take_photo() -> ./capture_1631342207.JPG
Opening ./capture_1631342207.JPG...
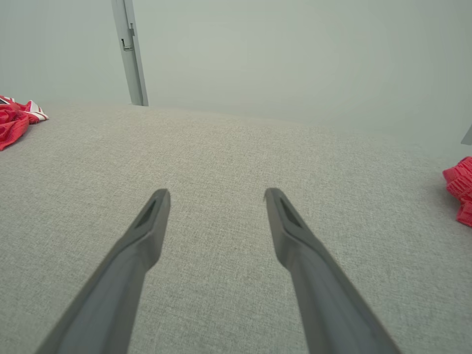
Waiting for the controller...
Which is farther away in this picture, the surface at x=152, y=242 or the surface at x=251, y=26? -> surface at x=251, y=26
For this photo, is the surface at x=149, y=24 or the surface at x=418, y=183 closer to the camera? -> surface at x=418, y=183
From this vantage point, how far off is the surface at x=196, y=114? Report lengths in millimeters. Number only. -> 427
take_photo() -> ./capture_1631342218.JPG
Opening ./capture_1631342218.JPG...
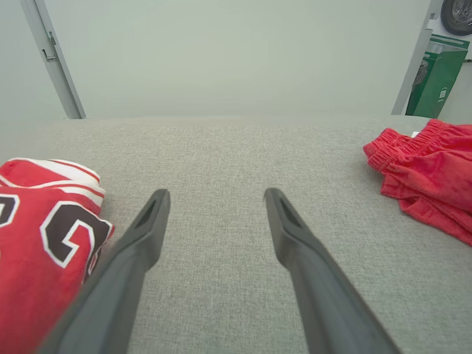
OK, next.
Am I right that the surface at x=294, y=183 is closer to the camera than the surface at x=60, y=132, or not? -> Yes.
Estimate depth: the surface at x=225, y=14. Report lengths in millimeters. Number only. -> 564
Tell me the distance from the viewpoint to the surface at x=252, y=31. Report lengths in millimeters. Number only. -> 584
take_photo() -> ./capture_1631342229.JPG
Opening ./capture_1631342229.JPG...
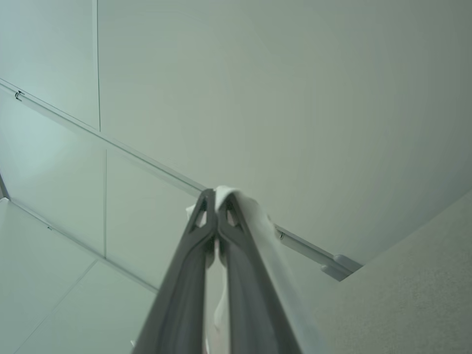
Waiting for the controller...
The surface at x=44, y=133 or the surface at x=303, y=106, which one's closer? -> surface at x=303, y=106
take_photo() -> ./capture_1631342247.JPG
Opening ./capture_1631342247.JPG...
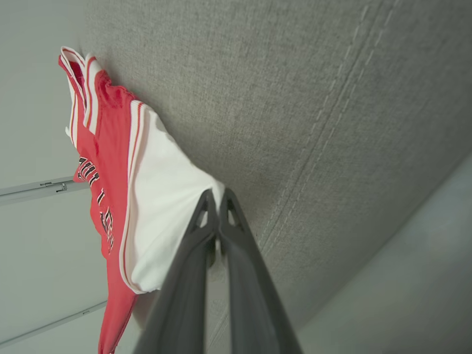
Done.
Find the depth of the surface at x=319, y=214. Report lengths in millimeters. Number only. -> 133
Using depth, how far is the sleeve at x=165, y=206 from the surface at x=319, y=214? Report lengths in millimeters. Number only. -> 87
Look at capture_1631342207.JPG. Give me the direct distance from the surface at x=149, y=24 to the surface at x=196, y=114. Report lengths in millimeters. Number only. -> 421
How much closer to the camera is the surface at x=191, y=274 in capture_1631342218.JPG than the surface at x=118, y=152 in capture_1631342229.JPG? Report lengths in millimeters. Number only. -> 645
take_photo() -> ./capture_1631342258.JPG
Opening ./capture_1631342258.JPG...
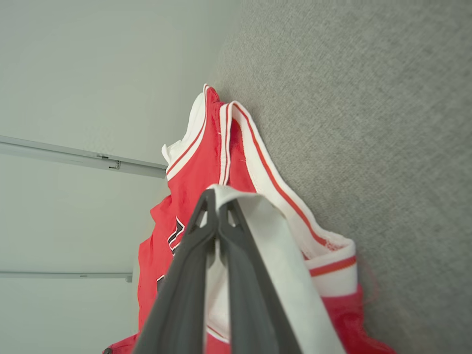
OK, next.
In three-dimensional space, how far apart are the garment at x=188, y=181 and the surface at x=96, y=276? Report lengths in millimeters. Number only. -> 1376
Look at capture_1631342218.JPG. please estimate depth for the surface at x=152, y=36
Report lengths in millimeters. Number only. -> 591
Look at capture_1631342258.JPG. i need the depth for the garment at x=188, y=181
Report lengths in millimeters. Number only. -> 276
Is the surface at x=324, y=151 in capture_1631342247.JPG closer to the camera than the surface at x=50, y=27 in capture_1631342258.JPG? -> Yes.
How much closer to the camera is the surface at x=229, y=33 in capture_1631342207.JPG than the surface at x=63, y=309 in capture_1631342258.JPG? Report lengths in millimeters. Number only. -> 554
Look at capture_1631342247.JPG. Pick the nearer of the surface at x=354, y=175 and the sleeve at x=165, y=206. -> surface at x=354, y=175
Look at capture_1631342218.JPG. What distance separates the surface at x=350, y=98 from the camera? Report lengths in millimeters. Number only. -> 678
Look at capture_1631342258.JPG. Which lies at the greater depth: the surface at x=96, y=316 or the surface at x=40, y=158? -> surface at x=96, y=316
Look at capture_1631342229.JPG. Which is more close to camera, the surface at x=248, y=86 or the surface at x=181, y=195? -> surface at x=248, y=86
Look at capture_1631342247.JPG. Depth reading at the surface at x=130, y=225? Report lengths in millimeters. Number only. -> 171
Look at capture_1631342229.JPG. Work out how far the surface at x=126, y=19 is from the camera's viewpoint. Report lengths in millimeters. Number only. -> 581
